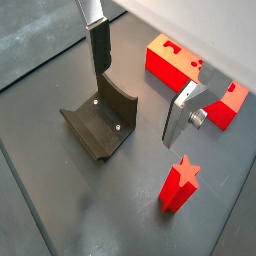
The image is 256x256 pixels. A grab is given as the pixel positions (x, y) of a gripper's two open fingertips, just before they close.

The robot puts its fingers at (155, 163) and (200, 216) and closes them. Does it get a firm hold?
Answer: Yes

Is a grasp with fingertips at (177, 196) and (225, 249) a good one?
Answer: No

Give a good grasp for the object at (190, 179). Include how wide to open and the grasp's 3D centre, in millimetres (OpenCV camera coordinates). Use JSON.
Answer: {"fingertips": [[164, 165], [197, 203]], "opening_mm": 56, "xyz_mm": [77, 59, 218]}

